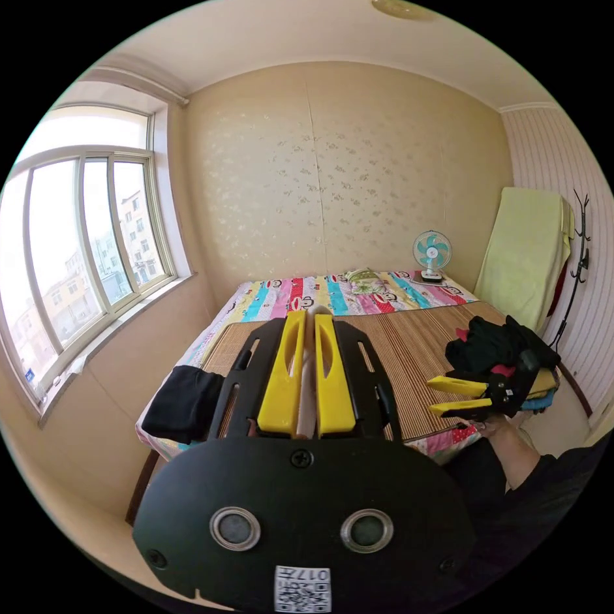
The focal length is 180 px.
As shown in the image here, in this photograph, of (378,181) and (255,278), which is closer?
(378,181)

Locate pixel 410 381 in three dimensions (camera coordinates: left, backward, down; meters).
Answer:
(-0.429, -0.653, 0.306)

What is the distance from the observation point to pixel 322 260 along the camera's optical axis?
1.852 meters

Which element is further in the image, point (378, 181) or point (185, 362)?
point (378, 181)

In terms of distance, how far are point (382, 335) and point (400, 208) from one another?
137.8 centimetres

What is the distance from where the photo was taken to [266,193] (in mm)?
1601

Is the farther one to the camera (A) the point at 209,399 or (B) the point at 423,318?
(B) the point at 423,318

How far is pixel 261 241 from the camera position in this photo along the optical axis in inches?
71.62

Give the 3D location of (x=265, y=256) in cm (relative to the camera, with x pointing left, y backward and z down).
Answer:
(44.5, -188.9, -53.5)

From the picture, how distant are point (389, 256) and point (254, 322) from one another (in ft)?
4.836

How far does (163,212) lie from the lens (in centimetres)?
133.7

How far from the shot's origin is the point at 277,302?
1.487m

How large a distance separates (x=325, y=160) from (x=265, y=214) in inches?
31.08

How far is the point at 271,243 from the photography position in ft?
5.970

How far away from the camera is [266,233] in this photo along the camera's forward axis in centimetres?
177.9

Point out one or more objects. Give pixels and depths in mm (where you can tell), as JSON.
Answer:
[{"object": "folded black garment", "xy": [183, 400], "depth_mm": 565}, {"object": "white cloth", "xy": [308, 387]}, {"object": "small fan", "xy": [432, 252], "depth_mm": 1401}, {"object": "window", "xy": [79, 258]}, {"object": "bamboo mat", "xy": [412, 342], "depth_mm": 863}]

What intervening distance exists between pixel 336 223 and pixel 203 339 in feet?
5.023

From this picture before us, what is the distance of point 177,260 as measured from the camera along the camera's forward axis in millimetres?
1600
